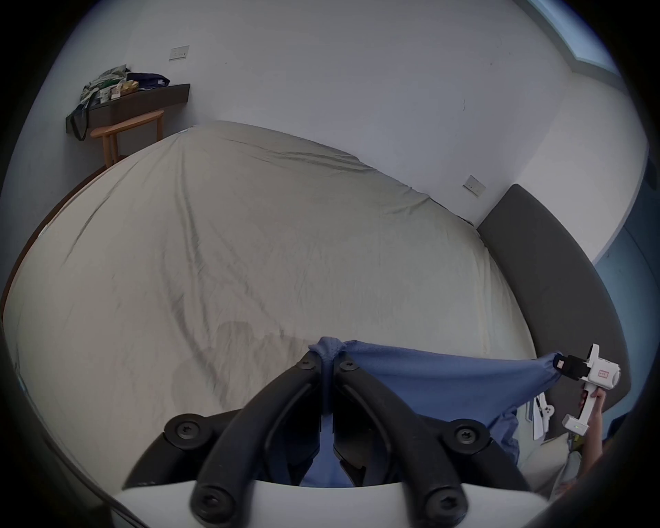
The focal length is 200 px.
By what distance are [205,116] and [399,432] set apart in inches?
60.79

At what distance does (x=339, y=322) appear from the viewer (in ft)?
1.119

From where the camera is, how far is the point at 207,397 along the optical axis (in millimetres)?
188

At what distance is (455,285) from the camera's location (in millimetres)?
576

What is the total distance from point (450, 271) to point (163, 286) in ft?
2.663

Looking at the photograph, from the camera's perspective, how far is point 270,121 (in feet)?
2.996

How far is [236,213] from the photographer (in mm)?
420

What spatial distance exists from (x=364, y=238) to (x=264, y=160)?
1.603 feet

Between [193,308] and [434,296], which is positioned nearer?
[193,308]

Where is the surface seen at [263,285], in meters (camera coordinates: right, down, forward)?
(-0.118, 0.037, 0.333)

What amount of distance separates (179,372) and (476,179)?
161.1 centimetres

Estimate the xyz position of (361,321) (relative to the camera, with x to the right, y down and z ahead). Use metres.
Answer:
(0.060, 0.107, 0.360)

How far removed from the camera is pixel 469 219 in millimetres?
1220

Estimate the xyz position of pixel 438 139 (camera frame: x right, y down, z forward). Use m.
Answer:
(0.632, -0.740, 0.880)

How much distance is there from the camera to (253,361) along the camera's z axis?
0.246 meters

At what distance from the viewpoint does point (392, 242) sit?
0.584m

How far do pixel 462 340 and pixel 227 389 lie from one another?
1.770ft

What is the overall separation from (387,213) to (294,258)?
459 mm

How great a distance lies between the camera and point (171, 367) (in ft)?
0.618

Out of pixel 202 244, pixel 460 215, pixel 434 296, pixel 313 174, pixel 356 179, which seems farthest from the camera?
pixel 460 215

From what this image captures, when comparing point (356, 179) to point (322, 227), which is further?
point (356, 179)

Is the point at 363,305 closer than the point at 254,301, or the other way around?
the point at 254,301

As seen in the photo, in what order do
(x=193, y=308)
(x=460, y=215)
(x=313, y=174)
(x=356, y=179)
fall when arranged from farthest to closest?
(x=460, y=215) > (x=356, y=179) > (x=313, y=174) > (x=193, y=308)
